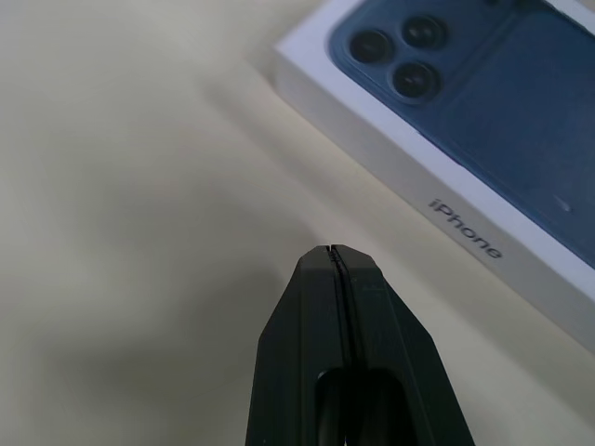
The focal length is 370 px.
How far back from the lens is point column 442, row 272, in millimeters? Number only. 121
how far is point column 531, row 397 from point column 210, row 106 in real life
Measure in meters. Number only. 0.144
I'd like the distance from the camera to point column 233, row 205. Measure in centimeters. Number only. 11.8
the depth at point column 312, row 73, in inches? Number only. 4.6
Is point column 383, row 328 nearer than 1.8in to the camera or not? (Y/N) N
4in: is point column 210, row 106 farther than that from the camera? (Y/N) Y
